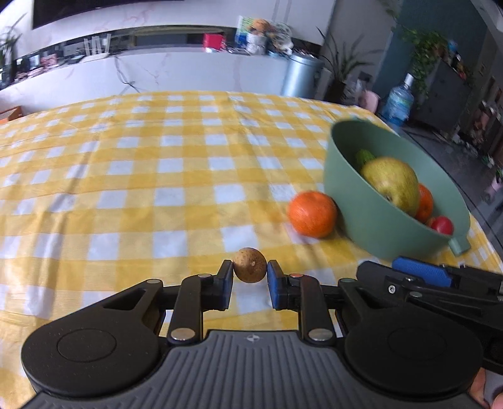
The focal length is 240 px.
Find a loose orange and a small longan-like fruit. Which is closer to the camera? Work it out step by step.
Loose orange: at (312, 214), depth ≈ 19.9 cm
Small longan-like fruit: at (250, 265), depth ≈ 14.5 cm
Depths: 14.5 < 19.9
Closer to the camera: small longan-like fruit
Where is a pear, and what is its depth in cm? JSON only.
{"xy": [391, 184], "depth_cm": 15.8}
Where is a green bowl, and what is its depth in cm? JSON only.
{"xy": [371, 226], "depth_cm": 18.1}
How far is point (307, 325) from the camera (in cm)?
6.5
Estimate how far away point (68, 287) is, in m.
0.139
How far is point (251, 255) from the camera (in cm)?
14.8
